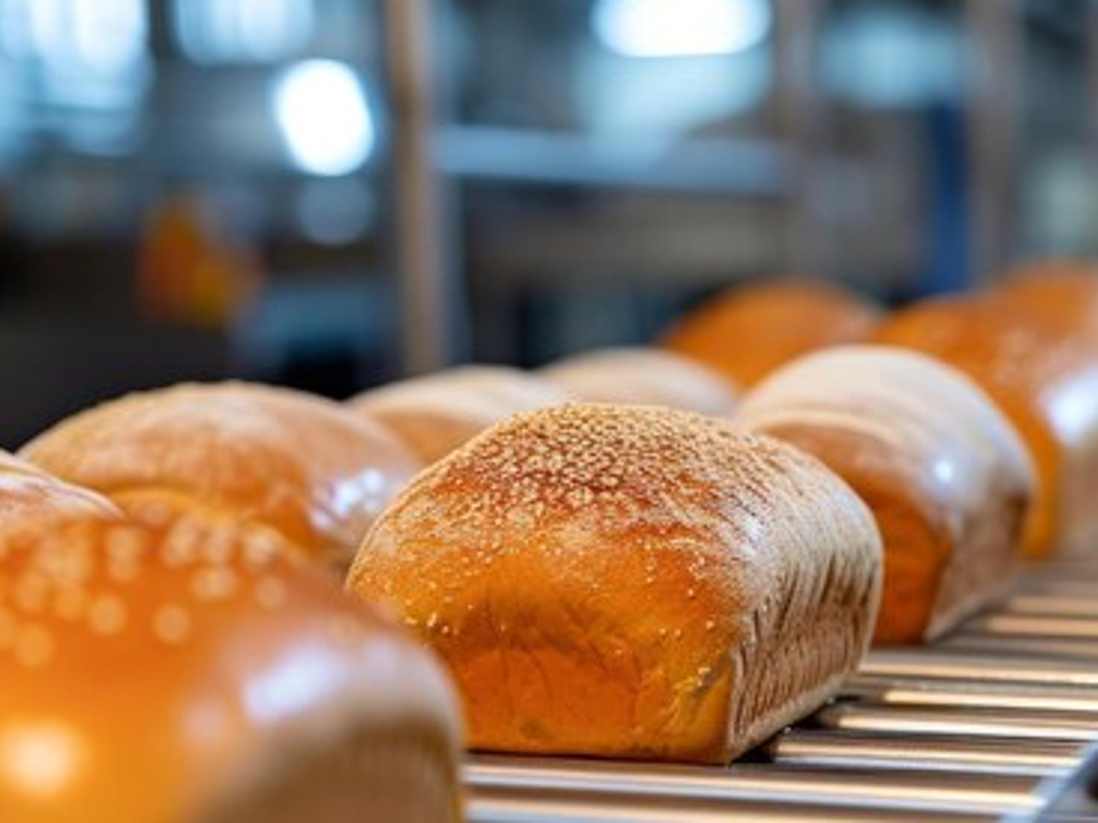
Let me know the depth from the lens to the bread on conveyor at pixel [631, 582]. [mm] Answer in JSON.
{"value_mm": 1151}
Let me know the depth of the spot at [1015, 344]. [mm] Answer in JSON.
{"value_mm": 1447}
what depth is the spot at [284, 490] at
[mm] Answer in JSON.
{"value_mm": 1242}
